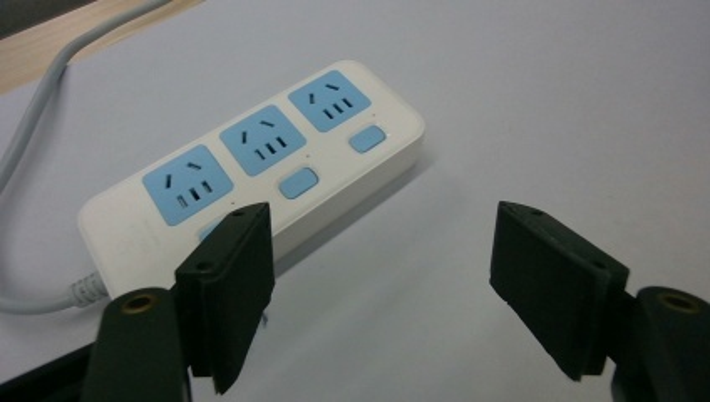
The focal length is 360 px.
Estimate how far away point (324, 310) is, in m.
0.17
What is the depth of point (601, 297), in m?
0.07
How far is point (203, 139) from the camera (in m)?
0.18
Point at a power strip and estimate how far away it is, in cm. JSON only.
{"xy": [307, 154], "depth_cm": 18.0}
